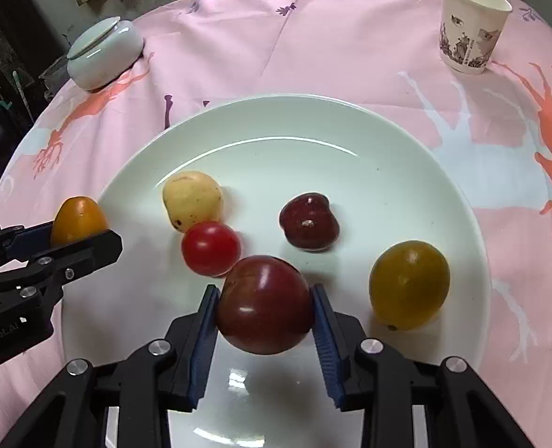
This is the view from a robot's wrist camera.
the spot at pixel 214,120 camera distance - 19.8 centimeters
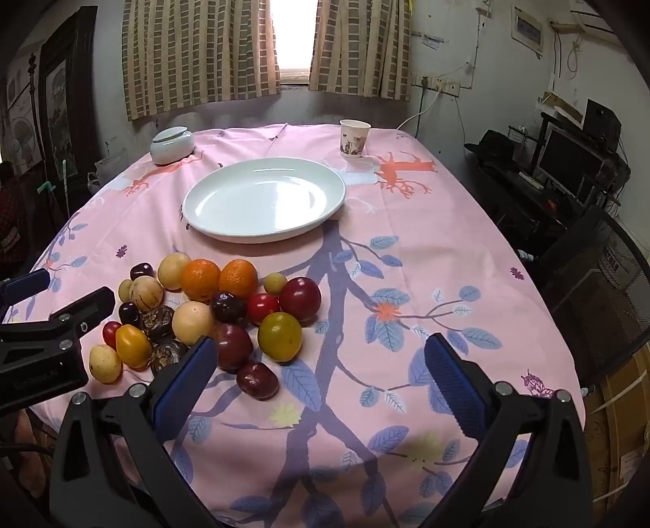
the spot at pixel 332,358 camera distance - 21.1 centimeters
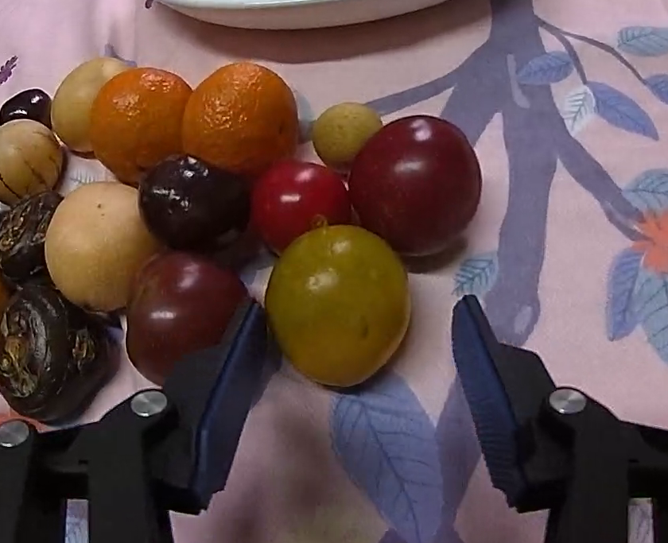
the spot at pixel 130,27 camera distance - 25.1 centimeters
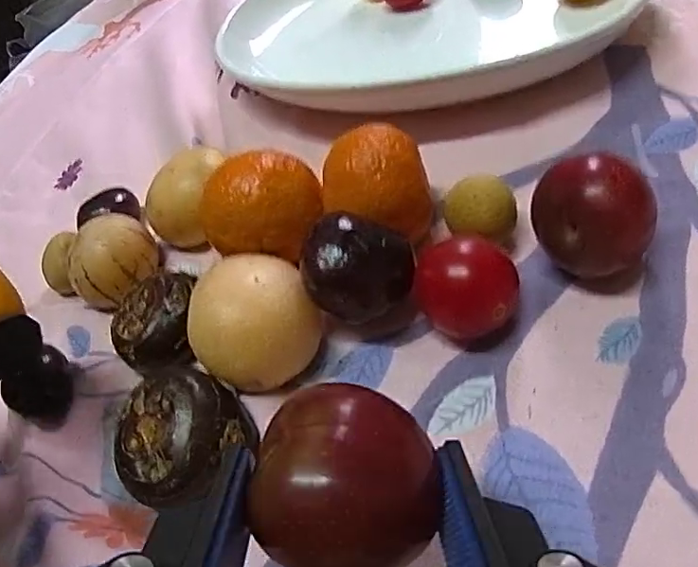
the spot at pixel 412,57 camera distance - 29.2 centimeters
